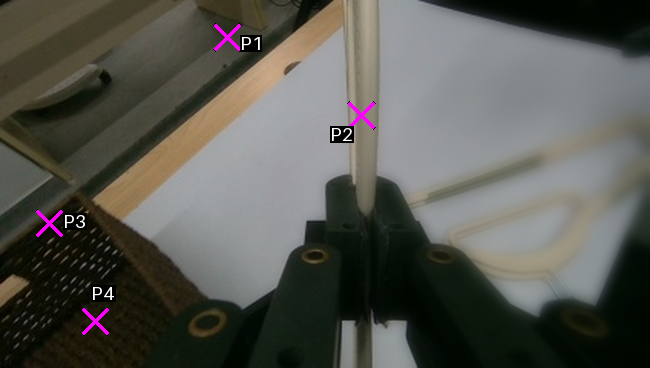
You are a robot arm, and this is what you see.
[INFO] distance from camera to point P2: 0.08 m
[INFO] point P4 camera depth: 0.37 m
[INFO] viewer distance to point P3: 0.32 m
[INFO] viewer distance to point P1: 1.75 m
